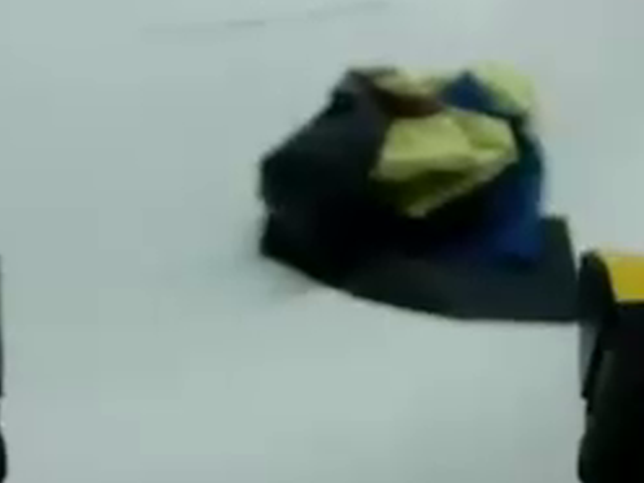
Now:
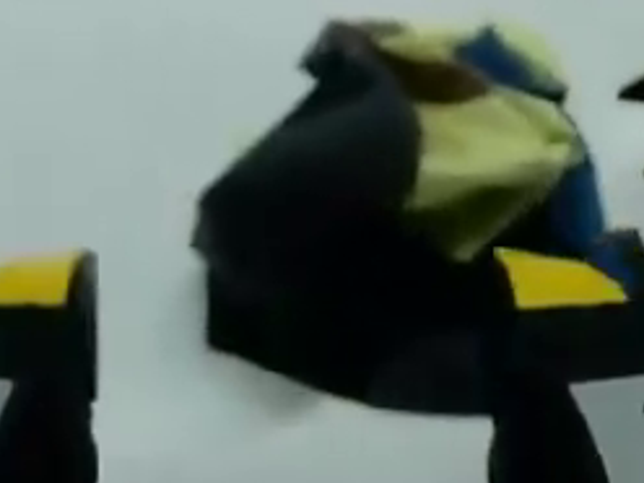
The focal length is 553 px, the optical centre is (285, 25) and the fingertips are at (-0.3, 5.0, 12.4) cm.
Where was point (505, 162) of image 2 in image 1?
[439, 155]
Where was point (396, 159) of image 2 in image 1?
[364, 149]
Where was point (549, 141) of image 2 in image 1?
[479, 146]
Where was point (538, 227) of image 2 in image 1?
[479, 203]
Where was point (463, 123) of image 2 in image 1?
[418, 130]
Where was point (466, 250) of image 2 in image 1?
[418, 209]
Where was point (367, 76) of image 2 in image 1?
[353, 102]
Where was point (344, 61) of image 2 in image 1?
[341, 93]
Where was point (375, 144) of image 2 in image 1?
[351, 140]
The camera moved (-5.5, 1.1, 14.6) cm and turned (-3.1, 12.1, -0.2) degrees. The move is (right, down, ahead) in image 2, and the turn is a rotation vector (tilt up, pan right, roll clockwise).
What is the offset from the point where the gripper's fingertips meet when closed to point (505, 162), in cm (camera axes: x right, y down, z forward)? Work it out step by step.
Match in image 1: (439, 155)
Lens distortion: large, but it mostly cancels out here
Without the rotation = (439, 155) rotated by (3.1, -12.1, 0.2) degrees = (317, 120)
Parallax in x = 317 - 505 = -188 px
Pixels from centre = 317 - 285 = 32 px
Depth = (focal length * move right - pixels from centre * move ahead) / parallax = (553 * (-5.5) - 32 * 14.6) / (-188) = (-3041.5 - 467.2) / (-188) = -3508.7 / (-188) = 18.7 cm
Right of the camera ~ 8.1 cm
Down from the camera ~ 5.0 cm
From the fingertips = (right, down, depth) - fingertips = (8.1, 5.0, 18.7) - (-0.3, 5.0, 12.4) = (8.4, 0.0, 6.3) cm
Between the fingers? no
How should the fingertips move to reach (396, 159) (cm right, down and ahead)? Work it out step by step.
Match in image 1: (364, 149)
Lens distortion: small
Without the rotation = (364, 149) rotated by (3.1, -12.1, 0.2) degrees = (246, 117)
Parallax in x = 246 - 396 = -150 px
Pixels from centre = 246 - 285 = -39 px
Depth = (focal length * move right - pixels from centre * move ahead) / parallax = (553 * (-5.5) - (-39) * 14.6) / (-150) = (-3041.5 - (-569.4)) / (-150) = -2472.1 / (-150) = 16.5 cm
Right of the camera = (x - centre x) * depth / focal length = (396 - 285) * 16.5 / 553 = 3.3 cm
Down from the camera = (y - centre y) * depth / focal length = (159 - 25) * 16.5 / 553 = 4.0 cm
From the fingertips = (right, down, depth) - fingertips = (3.3, 4.0, 16.5) - (-0.3, 5.0, 12.4) = (3.6, -1.0, 4.1) cm
Between the fingers? no
